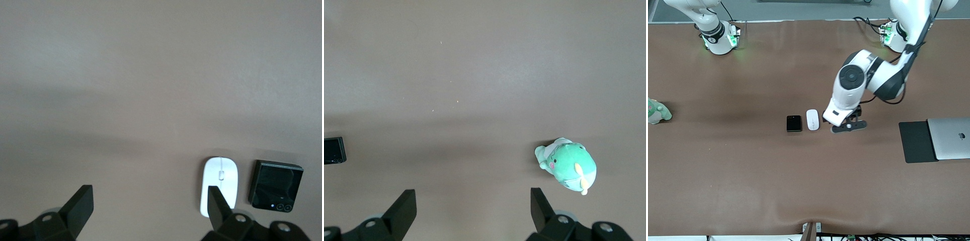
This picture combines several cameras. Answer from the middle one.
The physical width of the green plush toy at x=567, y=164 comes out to 9.9 centimetres.
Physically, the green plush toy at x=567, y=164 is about 14.8 centimetres in length.
